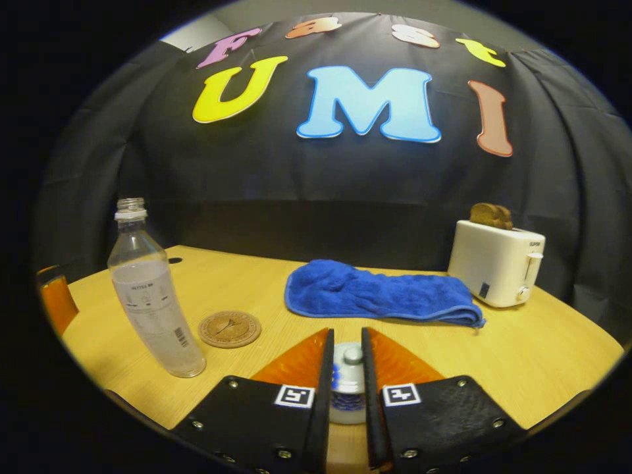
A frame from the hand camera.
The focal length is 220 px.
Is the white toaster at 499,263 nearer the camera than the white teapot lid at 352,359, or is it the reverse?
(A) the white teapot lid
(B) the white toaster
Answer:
(A)
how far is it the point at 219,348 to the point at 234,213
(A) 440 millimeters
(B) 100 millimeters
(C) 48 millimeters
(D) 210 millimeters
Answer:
(A)
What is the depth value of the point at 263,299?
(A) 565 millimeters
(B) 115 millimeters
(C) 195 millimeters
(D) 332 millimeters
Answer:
(D)
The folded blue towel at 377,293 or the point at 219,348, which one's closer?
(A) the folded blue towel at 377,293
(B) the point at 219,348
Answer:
(B)
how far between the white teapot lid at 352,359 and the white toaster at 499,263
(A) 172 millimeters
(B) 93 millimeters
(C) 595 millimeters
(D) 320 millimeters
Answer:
(D)
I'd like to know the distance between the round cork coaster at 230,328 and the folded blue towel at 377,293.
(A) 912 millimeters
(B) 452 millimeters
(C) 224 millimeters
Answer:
(C)
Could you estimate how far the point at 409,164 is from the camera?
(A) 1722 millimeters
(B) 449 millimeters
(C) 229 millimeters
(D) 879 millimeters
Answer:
(B)
